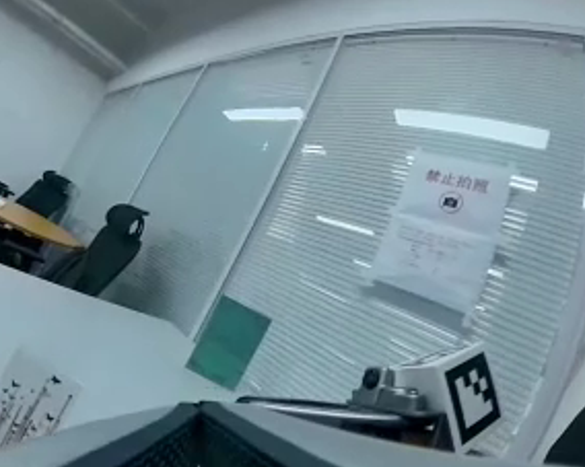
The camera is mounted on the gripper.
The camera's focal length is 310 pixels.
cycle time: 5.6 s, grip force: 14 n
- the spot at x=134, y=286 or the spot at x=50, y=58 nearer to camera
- the spot at x=134, y=286
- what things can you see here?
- there are office chairs, a wooden table, glass panels with blinds, a paper sign, a green square and a white block with a black and white pattern.
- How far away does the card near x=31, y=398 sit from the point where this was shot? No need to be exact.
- 23 centimetres
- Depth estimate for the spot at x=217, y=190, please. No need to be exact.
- 155 centimetres
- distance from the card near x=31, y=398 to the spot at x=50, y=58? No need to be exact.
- 467 centimetres
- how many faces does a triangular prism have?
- five faces
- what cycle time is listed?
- 5.6 s
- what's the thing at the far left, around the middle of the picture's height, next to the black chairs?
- it's a table with a light wooden top.
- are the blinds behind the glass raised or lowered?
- the blinds are lowered.
